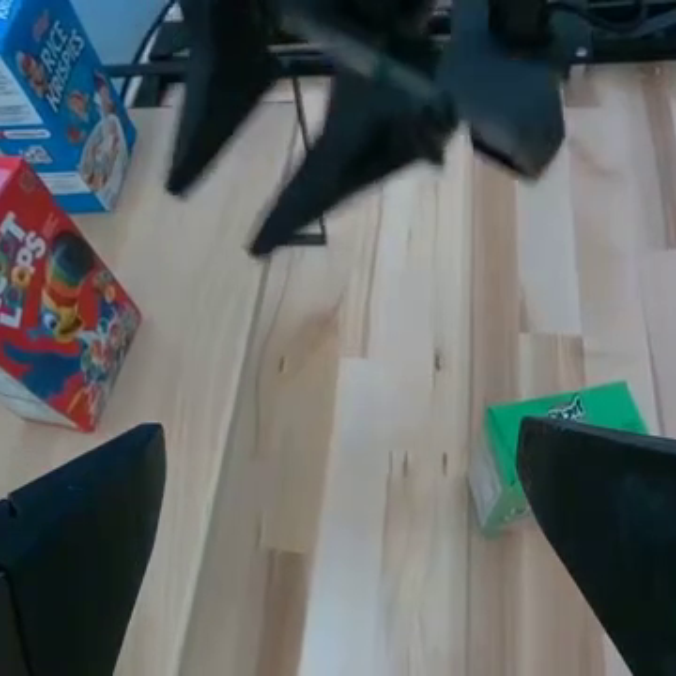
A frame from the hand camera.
Which side border of the image, left or right, has less space between it and the green box near (601,406)?
=> Right.
A puck slides from the green box near (601,406) horizontally toward the left border of the image. Will it go over the image's central vertical line?
=> Yes.
